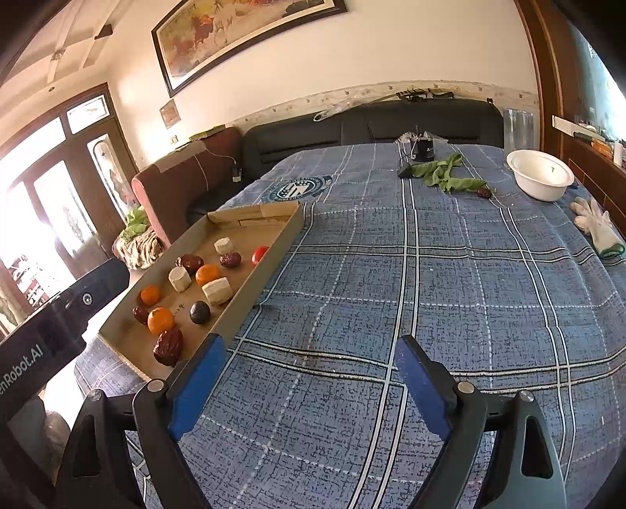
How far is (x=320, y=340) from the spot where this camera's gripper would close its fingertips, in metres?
0.078

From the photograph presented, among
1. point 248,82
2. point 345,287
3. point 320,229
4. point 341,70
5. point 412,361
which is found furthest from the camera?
point 248,82

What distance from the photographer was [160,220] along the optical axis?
134.2 centimetres

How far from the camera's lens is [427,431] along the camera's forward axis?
0.119 m

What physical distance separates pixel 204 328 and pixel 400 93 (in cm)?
155.8

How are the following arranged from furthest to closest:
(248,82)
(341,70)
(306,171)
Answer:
(248,82) → (341,70) → (306,171)

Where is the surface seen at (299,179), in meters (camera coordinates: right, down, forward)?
(-0.022, -0.215, 0.541)

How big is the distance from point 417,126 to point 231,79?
152.4 cm

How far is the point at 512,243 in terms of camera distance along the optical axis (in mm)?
220

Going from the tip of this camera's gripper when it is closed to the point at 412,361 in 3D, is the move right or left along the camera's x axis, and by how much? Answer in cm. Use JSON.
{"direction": "right", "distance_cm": 4.1}

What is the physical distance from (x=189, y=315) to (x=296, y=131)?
148.0 cm

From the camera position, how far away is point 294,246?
1.082 ft

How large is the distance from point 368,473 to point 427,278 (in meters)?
0.186

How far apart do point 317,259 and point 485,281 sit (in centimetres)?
19.7

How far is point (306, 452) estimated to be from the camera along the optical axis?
0.131 meters

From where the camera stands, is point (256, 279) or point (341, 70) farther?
point (341, 70)

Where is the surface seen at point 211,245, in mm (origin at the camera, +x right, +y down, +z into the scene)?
(-169, -42, 390)

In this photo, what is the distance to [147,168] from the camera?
1.192 metres

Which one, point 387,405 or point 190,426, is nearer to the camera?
point 190,426

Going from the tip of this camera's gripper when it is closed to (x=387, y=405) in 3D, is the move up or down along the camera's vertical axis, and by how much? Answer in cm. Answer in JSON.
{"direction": "down", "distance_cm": 5.8}

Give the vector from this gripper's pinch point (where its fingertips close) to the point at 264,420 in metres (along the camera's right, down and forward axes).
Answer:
(-0.035, 0.078, 0.026)

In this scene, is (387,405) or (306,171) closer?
(387,405)

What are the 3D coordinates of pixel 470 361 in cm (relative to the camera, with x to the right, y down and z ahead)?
(12.5, 7.1, 14.6)

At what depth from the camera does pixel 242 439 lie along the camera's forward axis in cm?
14.5

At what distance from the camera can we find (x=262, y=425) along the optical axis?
0.501 ft

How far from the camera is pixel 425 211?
29.4 centimetres

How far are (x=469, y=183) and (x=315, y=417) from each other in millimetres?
413
